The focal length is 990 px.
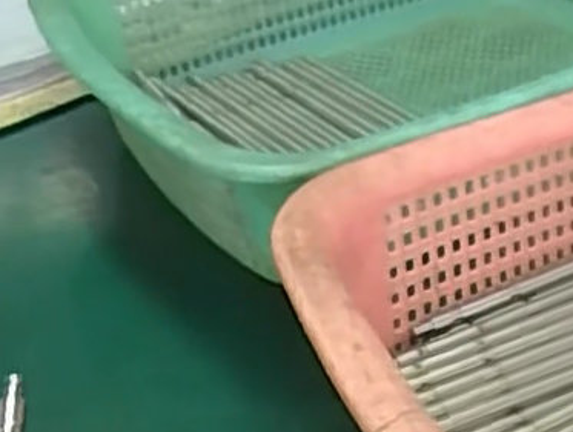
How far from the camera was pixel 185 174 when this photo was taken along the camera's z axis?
358 mm

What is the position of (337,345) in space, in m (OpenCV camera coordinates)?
(0.012, 0.029, 0.228)

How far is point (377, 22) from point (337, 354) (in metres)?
0.328

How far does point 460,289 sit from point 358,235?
0.054 metres

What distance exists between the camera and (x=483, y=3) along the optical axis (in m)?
0.539

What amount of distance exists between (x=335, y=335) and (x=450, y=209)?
0.091m

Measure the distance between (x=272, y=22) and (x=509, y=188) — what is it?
0.228 metres

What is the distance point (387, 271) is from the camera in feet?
0.990

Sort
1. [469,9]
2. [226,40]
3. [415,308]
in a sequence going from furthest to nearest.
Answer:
[469,9] > [226,40] > [415,308]

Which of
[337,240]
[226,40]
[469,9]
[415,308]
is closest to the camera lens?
[337,240]

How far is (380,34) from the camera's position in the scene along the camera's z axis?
1.702 feet

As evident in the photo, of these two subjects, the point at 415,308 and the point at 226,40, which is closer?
the point at 415,308

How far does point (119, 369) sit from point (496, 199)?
138 mm

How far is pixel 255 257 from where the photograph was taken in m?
0.353

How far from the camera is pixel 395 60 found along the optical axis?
0.516 metres

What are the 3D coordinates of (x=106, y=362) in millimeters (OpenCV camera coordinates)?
(-60, 49, 344)

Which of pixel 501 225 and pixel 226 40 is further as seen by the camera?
pixel 226 40

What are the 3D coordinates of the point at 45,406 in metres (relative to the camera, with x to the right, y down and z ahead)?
(-0.076, 0.060, 0.324)

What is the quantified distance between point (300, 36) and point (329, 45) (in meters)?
0.017

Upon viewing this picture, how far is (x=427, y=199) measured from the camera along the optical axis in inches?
11.86

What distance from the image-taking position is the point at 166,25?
1.535 feet

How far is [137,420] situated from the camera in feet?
1.035

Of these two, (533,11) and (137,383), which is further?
(533,11)
